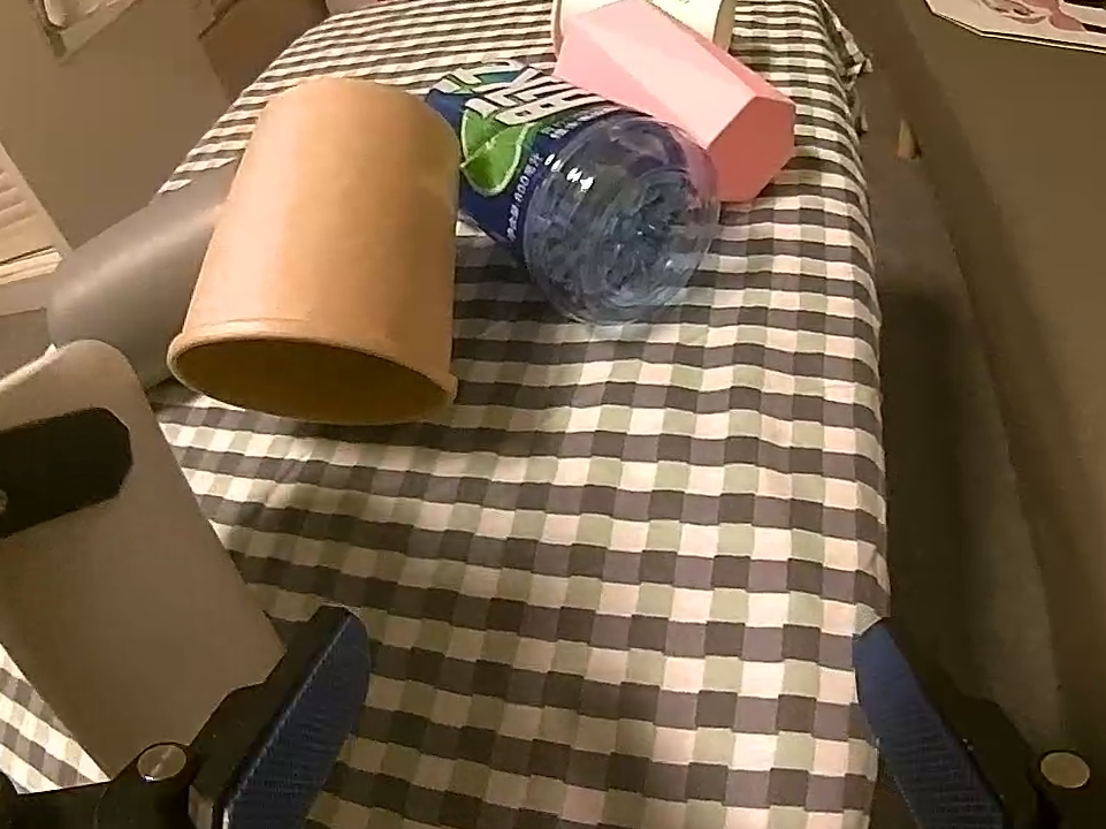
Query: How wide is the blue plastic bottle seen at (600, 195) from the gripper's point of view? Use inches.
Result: About 2.3in.
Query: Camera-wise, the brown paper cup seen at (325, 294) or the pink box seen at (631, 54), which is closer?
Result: It looks like the brown paper cup is nearer.
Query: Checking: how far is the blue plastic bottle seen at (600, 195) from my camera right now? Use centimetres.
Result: Depth: 20.3cm.
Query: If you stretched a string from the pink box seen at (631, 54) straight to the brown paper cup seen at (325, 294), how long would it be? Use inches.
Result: 6.7in
